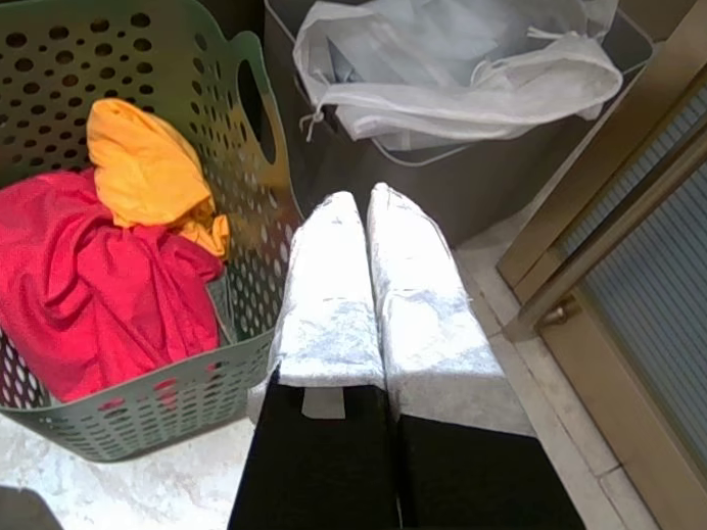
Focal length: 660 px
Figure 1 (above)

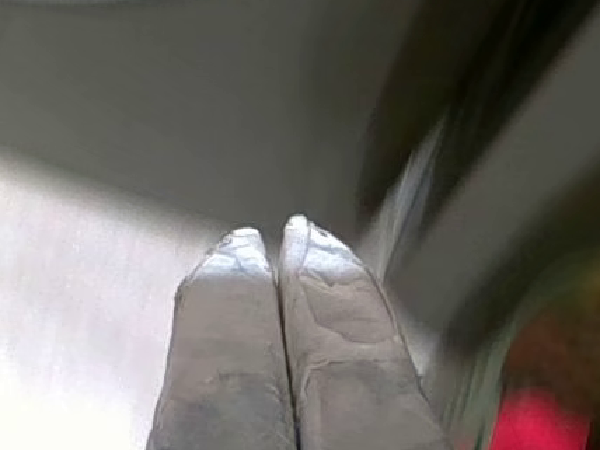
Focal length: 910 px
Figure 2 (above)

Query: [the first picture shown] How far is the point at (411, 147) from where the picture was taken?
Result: 59.9 centimeters
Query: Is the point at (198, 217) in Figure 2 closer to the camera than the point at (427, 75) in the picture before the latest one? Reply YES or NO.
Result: NO
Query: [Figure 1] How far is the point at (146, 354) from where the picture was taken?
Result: 62.9 centimeters
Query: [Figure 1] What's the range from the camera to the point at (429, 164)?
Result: 60.9 centimeters
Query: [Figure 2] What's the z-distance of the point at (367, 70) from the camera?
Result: 53.4 centimeters
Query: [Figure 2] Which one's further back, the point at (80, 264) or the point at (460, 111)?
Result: The point at (80, 264)
